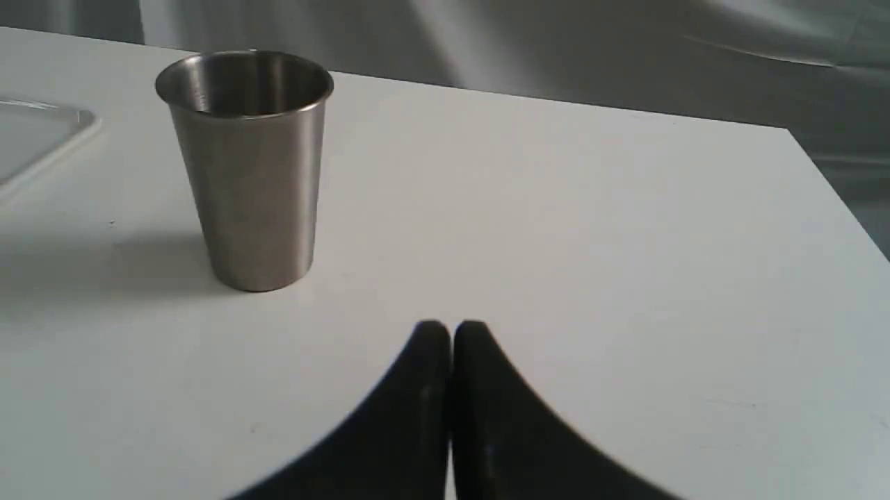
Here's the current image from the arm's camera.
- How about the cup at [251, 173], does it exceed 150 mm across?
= no
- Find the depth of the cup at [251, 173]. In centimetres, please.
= 32.0
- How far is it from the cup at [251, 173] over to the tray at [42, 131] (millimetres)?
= 281
